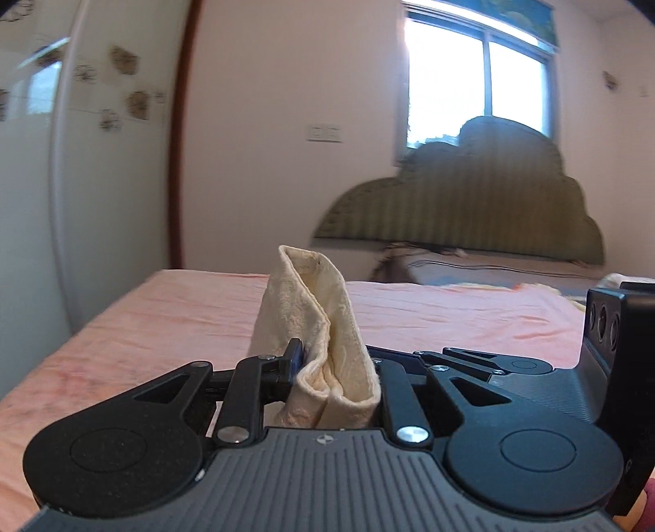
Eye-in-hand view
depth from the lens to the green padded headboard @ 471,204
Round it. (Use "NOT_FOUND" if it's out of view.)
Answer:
1.4 m
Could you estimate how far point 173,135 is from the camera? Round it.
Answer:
1.2 m
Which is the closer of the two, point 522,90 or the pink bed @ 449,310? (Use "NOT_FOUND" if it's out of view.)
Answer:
The pink bed @ 449,310
